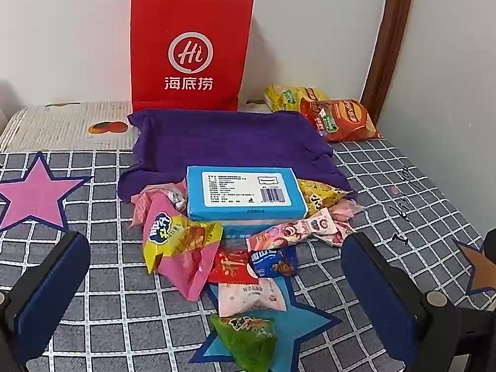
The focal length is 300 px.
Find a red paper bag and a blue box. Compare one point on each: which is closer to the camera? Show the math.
Red paper bag: at (190, 35), depth ≈ 53.6 cm
Blue box: at (247, 200), depth ≈ 38.6 cm
Compare the depths: 38.6 < 53.6
Closer: blue box
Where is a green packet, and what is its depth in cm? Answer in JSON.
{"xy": [250, 338], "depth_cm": 23.8}
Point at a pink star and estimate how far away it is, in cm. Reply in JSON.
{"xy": [36, 196], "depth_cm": 41.3}
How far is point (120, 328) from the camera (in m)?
0.270
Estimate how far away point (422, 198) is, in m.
0.506
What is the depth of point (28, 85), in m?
0.614
